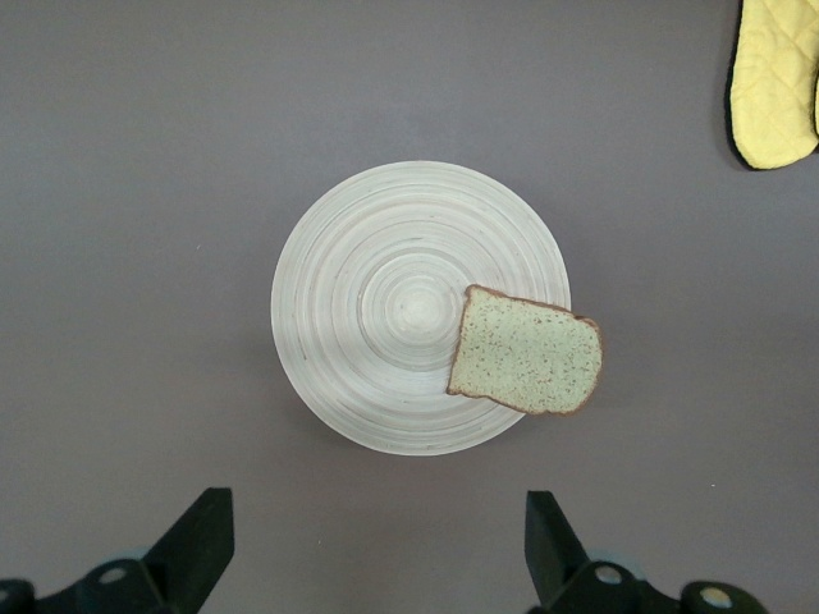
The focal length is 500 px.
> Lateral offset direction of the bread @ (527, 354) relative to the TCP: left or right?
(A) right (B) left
(A)
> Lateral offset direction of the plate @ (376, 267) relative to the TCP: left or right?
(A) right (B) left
(B)
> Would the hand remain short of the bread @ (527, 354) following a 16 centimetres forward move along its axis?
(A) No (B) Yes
(B)
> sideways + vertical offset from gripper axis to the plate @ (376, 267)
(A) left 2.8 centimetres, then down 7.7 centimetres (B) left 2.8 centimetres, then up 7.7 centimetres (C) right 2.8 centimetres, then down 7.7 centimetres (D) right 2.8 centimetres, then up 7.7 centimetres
(B)
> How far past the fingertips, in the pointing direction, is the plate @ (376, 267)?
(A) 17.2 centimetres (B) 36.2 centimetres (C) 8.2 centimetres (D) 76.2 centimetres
(B)
